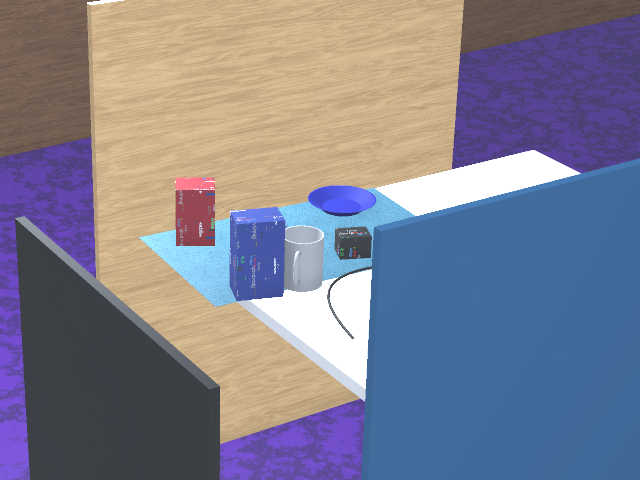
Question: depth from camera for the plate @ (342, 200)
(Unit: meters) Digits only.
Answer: 3.51

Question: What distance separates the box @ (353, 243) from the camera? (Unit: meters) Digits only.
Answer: 3.23

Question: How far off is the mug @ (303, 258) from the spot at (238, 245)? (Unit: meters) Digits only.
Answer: 0.14

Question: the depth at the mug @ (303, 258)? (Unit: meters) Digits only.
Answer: 3.08

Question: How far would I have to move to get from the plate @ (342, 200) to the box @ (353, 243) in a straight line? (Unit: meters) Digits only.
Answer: 0.29

